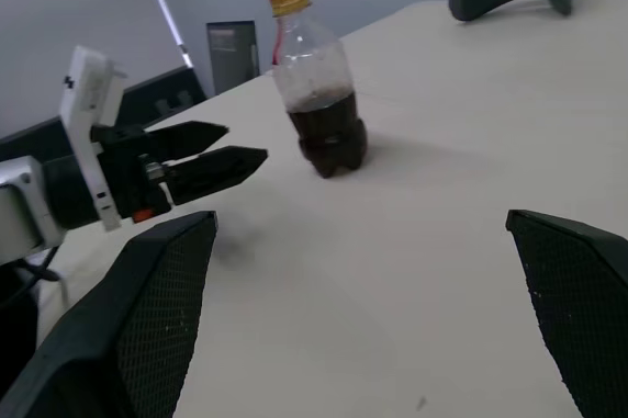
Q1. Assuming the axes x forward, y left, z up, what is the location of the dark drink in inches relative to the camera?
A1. (14.4, -0.4, 1.8)

